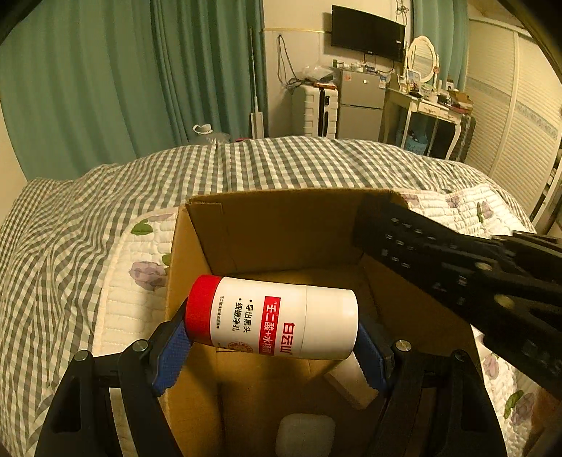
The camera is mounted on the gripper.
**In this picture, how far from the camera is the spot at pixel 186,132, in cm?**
About 186.5 cm.

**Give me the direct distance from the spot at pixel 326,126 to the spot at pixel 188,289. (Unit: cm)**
Somewhere around 171.8 cm.

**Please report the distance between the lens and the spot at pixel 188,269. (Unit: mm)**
It's roughly 150 mm from the lens.

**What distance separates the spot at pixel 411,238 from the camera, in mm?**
About 119 mm from the camera.

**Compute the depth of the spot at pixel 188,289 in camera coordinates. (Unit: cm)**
About 14.2 cm.

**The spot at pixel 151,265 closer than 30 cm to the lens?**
Yes.

